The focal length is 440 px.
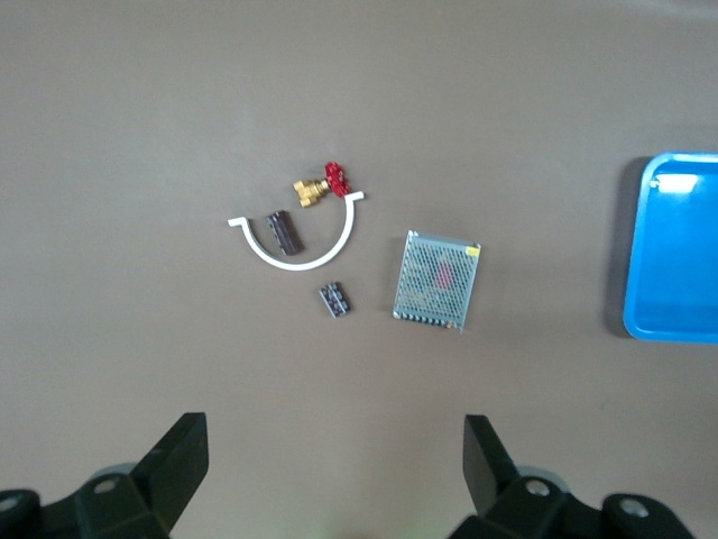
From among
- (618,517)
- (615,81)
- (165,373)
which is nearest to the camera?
(618,517)

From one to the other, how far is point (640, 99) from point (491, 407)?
495 mm

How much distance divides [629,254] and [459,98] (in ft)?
1.110

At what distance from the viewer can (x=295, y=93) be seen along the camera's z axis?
619 millimetres

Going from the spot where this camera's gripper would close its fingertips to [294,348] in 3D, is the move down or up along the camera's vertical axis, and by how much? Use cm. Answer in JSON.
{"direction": "down", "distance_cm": 5.3}

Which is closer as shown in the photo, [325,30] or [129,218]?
[325,30]

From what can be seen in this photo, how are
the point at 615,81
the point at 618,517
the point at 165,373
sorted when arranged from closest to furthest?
the point at 618,517
the point at 615,81
the point at 165,373

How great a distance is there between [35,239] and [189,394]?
1.095 ft

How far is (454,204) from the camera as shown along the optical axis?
0.633 metres

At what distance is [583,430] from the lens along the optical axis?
0.675 m

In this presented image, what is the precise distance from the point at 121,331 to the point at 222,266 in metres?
0.195

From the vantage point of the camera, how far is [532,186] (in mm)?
626

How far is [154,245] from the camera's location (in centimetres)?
65.6

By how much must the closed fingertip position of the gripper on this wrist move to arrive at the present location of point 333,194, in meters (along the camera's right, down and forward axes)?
(-0.032, -0.178, 0.473)

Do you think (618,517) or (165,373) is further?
(165,373)

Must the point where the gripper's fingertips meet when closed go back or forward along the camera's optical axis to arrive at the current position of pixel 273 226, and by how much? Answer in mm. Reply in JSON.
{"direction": "forward", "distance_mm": 454}

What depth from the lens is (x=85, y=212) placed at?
0.652 meters

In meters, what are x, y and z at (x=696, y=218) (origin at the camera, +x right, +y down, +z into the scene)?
(0.482, -0.081, 0.622)

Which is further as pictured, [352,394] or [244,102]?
[352,394]

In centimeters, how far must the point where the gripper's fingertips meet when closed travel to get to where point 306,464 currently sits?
59.3

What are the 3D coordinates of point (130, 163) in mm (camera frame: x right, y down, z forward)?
(-344, -164, 640)

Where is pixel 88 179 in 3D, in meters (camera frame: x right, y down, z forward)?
(-0.411, -0.142, 0.645)

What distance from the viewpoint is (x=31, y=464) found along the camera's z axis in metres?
0.714

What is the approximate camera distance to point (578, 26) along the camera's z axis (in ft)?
1.949

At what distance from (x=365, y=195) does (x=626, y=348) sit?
45.8 centimetres

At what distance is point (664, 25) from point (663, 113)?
11.6 centimetres

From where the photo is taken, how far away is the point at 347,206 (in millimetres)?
615
